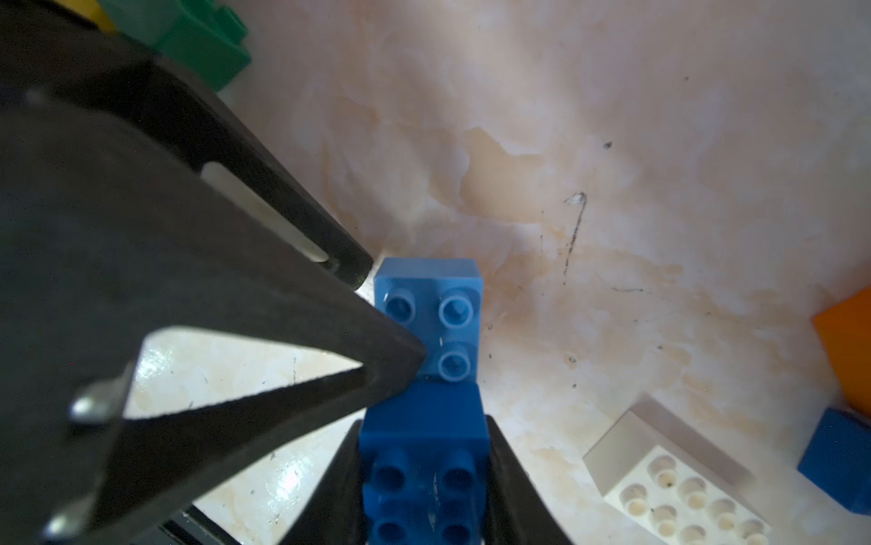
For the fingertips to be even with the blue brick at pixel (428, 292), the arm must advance 11 mm.
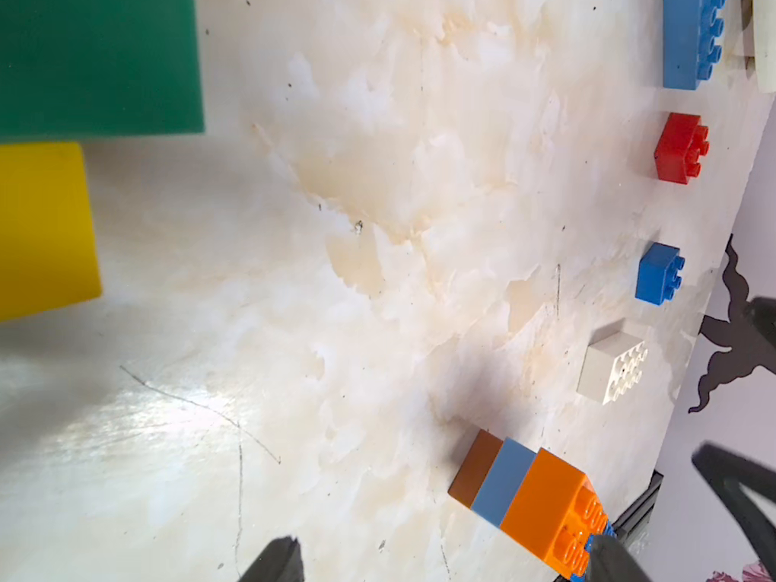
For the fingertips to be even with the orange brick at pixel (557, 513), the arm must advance 60 mm.
